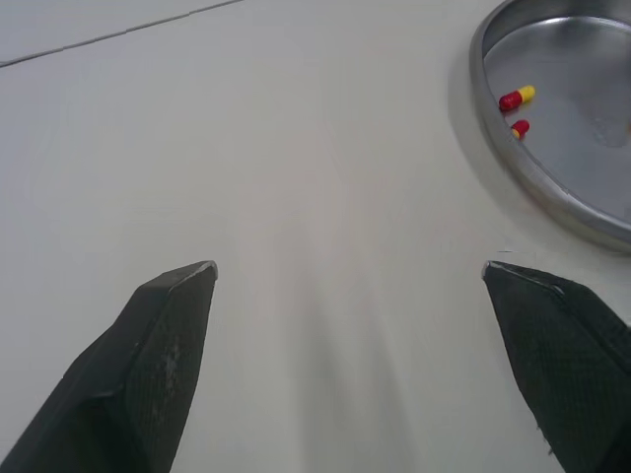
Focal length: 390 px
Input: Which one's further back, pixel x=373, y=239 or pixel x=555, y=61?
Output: pixel x=555, y=61
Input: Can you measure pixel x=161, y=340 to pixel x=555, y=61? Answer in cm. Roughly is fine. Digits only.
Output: 25
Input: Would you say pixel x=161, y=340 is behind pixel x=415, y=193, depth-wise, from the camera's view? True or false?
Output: False.
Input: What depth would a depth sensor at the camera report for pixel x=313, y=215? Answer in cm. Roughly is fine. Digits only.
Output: 20
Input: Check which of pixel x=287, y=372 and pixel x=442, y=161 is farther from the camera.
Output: pixel x=442, y=161
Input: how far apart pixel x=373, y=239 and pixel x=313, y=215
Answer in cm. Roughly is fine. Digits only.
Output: 3
